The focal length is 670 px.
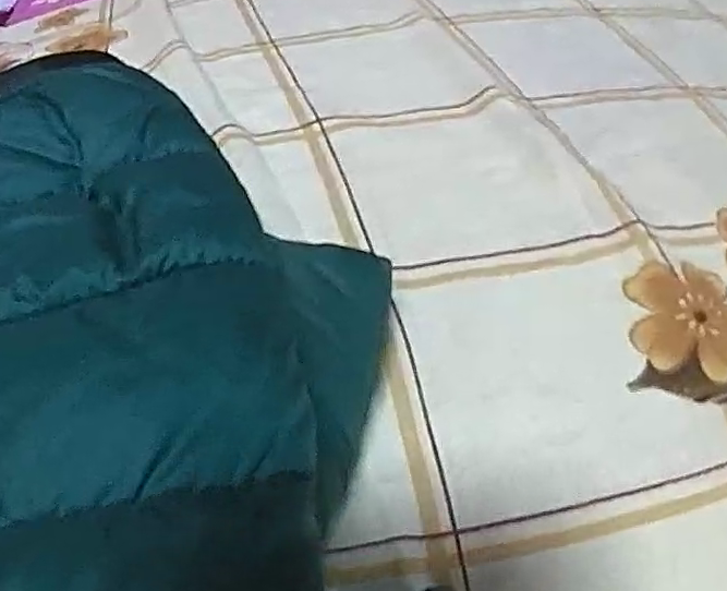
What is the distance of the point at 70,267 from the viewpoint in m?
0.132

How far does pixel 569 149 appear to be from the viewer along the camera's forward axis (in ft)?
0.927

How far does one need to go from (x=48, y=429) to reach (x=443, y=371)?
0.127 m

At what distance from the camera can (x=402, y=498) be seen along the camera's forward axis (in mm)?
177

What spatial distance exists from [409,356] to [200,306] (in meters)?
0.093

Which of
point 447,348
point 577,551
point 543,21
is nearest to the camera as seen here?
point 577,551

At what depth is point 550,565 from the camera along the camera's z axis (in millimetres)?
164

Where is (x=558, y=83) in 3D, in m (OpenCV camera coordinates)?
(0.106, -0.108, 0.322)

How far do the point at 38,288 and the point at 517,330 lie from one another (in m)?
0.149

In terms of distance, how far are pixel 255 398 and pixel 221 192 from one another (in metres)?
0.059

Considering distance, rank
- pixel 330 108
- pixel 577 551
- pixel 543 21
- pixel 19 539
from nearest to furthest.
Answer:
pixel 19 539, pixel 577 551, pixel 330 108, pixel 543 21

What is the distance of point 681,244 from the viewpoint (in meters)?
0.245

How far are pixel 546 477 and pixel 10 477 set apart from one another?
14.2 centimetres

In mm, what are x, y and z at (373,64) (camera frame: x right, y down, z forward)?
(11, -119, 335)

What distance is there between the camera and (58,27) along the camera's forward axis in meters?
0.420

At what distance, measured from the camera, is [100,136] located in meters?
0.162

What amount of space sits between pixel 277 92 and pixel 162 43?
0.105 m

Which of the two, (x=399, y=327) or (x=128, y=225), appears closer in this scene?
(x=128, y=225)

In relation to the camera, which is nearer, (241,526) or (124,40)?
(241,526)

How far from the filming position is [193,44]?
0.367 meters

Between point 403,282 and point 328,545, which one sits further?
point 403,282

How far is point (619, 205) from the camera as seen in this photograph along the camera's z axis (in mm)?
258

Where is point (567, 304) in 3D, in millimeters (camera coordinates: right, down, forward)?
(71, 1, 224)
